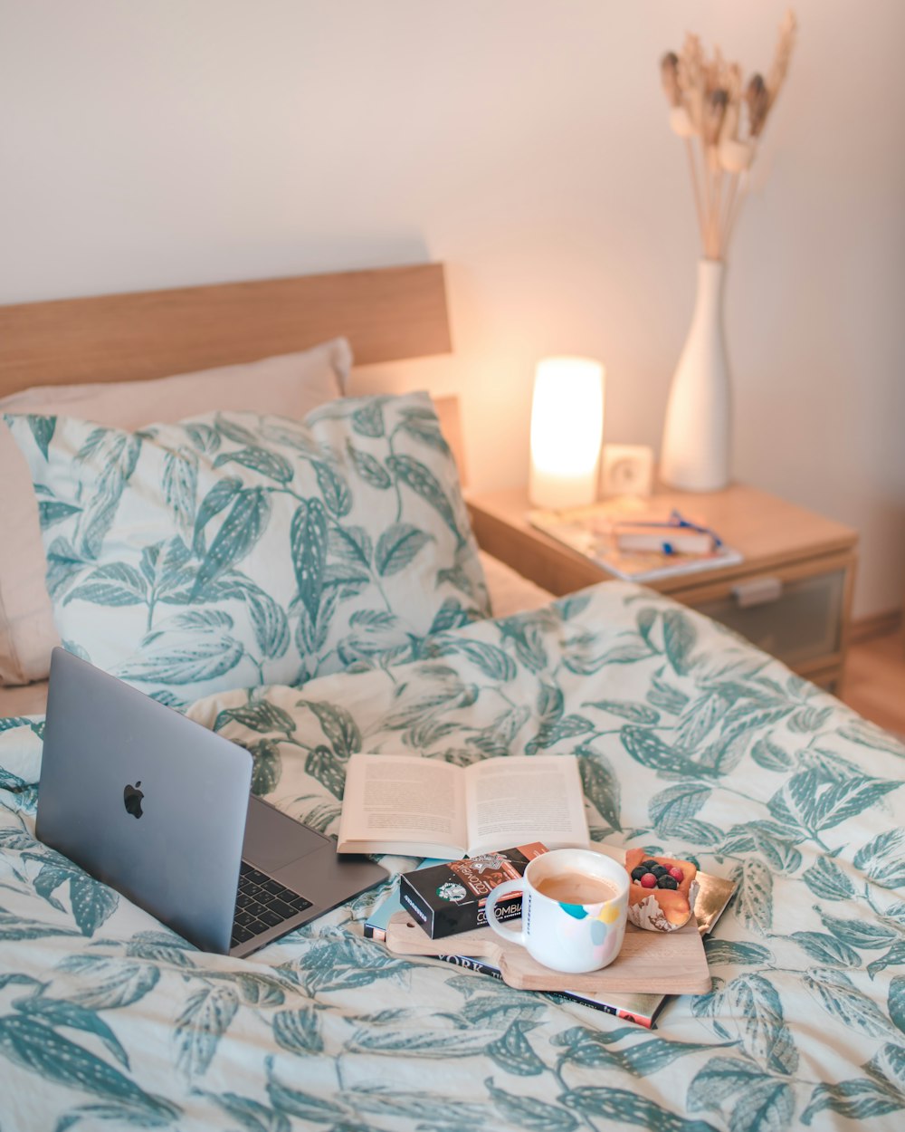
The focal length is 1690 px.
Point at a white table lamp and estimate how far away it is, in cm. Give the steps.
Position in the image: (566, 433)
Edges: (559, 510), (571, 358)
Span in pixels = sqrt((571 - 559)**2 + (510 - 358)**2) = 152 px
True span ~ 21.4 cm
Depth = focal length * true span / span in pixels = 1690 * 21.4 / 152 = 237.9 cm
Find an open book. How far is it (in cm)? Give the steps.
Position in the image: (460, 805)
Edges: (344, 807), (584, 801)
Span in pixels = sqrt((584 - 344)**2 + (807 - 801)**2) = 240 px
True span ~ 21.9 cm
Depth = focal length * true span / span in pixels = 1690 * 21.9 / 240 = 154.2 cm
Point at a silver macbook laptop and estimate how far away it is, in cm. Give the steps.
Position in the image: (179, 819)
Edges: (46, 720), (311, 917)
Span in pixels = sqrt((311 - 46)**2 + (917 - 720)**2) = 330 px
True span ~ 27.6 cm
Depth = focal length * true span / span in pixels = 1690 * 27.6 / 330 = 141.3 cm
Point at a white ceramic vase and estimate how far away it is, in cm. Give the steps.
Position in the image: (700, 395)
Edges: (691, 490), (711, 259)
Span in pixels = sqrt((711 - 691)**2 + (490 - 259)**2) = 232 px
True span ~ 33.5 cm
Depth = focal length * true span / span in pixels = 1690 * 33.5 / 232 = 244.0 cm
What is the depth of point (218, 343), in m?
2.164
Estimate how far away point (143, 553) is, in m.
1.723
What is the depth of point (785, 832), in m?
1.532
